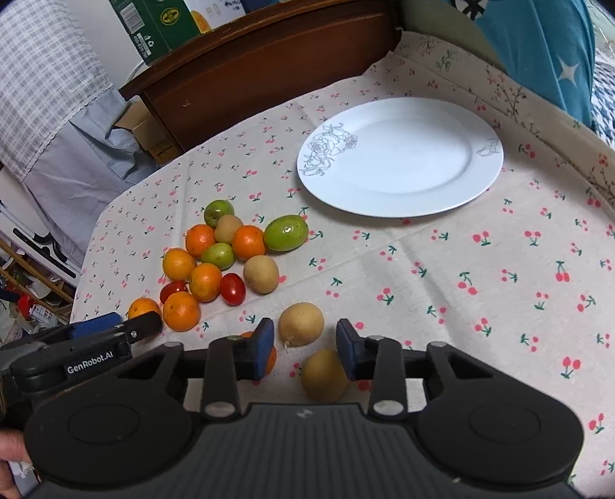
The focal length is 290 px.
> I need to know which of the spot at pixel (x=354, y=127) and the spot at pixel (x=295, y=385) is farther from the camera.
the spot at pixel (x=354, y=127)
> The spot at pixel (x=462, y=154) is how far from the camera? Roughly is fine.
228 mm
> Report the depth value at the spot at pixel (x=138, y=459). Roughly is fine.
36 mm
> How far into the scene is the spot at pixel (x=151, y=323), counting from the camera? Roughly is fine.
204 mm
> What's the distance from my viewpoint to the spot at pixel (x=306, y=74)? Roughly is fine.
401 mm
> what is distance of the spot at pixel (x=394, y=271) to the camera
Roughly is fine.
191 mm
